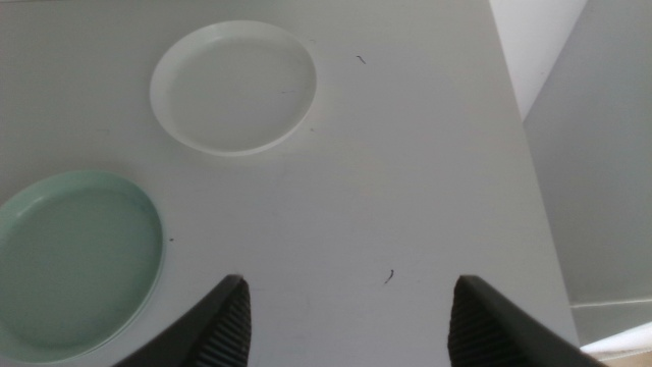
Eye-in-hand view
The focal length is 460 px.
Point (x=581, y=69) and point (x=120, y=329) differ in depth, and the closer of them is point (x=120, y=329).
Point (x=322, y=279) is at a depth of 16.9 inches.
When point (x=544, y=323) and point (x=310, y=142) are compared by camera distance, the farther is point (x=310, y=142).
Looking through the camera, point (x=276, y=144) is about 19.6 inches away.
Looking through the camera, point (x=474, y=75) is about 21.0 inches away.
